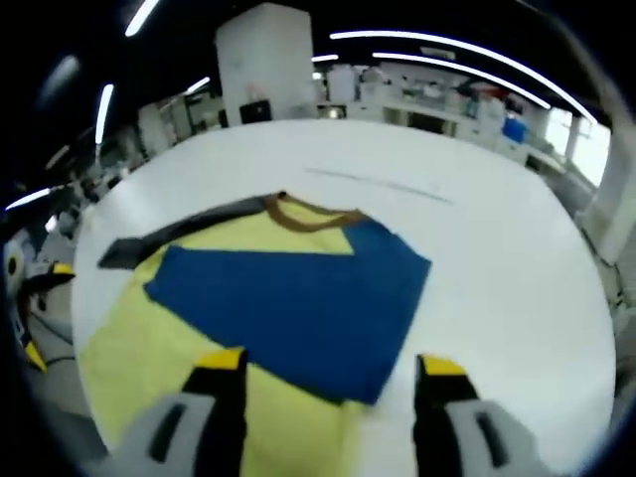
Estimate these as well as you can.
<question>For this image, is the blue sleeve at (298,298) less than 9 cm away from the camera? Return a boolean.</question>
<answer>False</answer>
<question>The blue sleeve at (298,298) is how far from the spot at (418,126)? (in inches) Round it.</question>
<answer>A straight line from the spot at (418,126) to the blue sleeve at (298,298) would be 130 in long.</answer>
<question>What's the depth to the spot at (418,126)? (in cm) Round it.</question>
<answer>The z-distance from the camera to the spot at (418,126) is 242 cm.</answer>
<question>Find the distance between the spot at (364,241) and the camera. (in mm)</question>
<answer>From the viewpoint of this photo, the spot at (364,241) is 228 mm away.</answer>
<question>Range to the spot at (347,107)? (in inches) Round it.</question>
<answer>The spot at (347,107) is at a depth of 72 in.</answer>
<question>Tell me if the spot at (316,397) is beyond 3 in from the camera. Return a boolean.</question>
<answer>True</answer>
